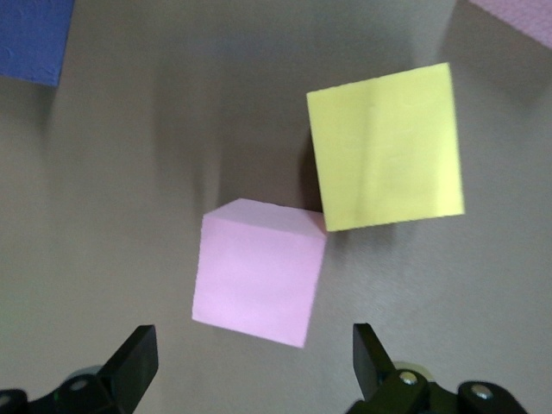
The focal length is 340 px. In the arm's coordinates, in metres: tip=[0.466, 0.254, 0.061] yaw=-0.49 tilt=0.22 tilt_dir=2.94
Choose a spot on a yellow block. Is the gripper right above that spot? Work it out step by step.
Yellow block: pixel (385, 148)
Where the gripper would land: (257, 325)
Gap right in the image: about 0.058 m
Gap up in the image: about 0.087 m
Image right, in the arm's axes = (cos(yaw), sin(yaw)) = (cos(-0.49), sin(-0.49)) = (0.882, -0.471)
Image up, in the arm's axes = (-sin(yaw), cos(yaw)) = (0.471, 0.882)
Move = gap right * image right + gap up * image up = 0.058 * (0.882, -0.471) + 0.087 * (0.471, 0.882) = (0.092, 0.049) m
Target = tip + move = (0.466, 0.254) + (0.092, 0.049) = (0.558, 0.303) m
Distance to move = sqrt(0.092^2 + 0.049^2) = 0.104 m
Lined up (within 0.02 m)? 0.104 >= 0.02, so no
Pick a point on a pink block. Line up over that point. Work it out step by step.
Pink block: pixel (256, 272)
Where the gripper would land: (257, 325)
Gap right in the image: about -0.001 m
Gap up in the image: about 0.029 m
Image right, in the arm's axes = (cos(yaw), sin(yaw)) = (cos(-0.49), sin(-0.49)) = (0.882, -0.471)
Image up, in the arm's axes = (-sin(yaw), cos(yaw)) = (0.471, 0.882)
Move = gap right * image right + gap up * image up = -0.001 * (0.882, -0.471) + 0.029 * (0.471, 0.882) = (0.013, 0.026) m
Target = tip + move = (0.466, 0.254) + (0.013, 0.026) = (0.479, 0.280) m
Distance to move = sqrt(0.013^2 + 0.026^2) = 0.029 m
Lined up before moving (within 0.02 m)? 0.029 >= 0.02, so no
